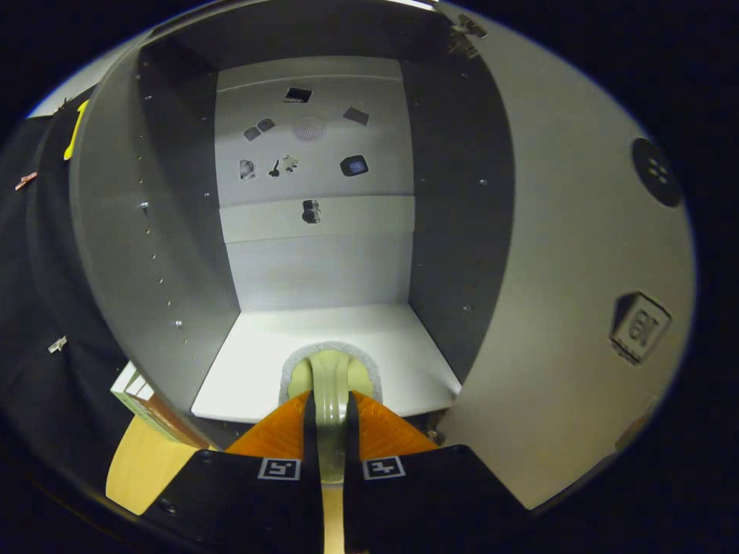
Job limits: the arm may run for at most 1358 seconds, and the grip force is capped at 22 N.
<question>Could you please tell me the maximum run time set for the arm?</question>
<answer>1358 seconds</answer>
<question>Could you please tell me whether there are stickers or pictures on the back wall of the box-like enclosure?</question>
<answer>Yes, there are several small stickers or pictures on the back wall.</answer>
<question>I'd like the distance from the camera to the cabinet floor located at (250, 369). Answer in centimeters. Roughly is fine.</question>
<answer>31</answer>
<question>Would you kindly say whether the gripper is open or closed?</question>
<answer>The gripper appears to be closed around a pale greenish object.</answer>
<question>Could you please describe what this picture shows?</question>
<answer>A wide-angle view shows a gripper with orange fingers and black-and-white markers holding a pale greenish object in front of a grey and white box-like enclosure with small pictures on its back wall.</answer>
